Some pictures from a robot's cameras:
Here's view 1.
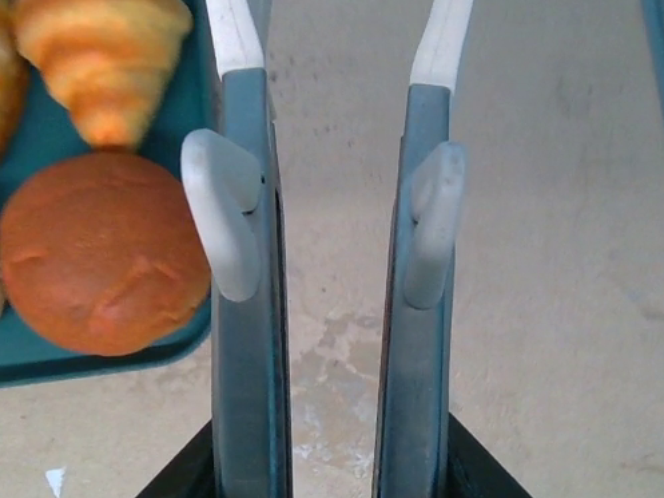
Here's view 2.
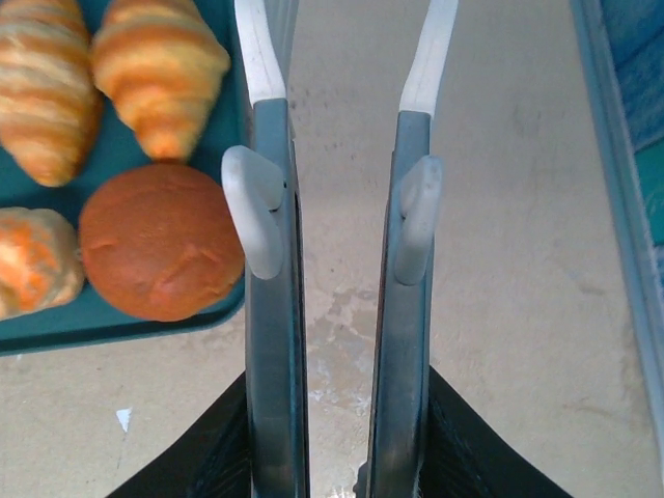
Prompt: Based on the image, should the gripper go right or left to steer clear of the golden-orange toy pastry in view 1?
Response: right

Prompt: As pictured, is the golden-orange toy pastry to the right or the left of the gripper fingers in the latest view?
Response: left

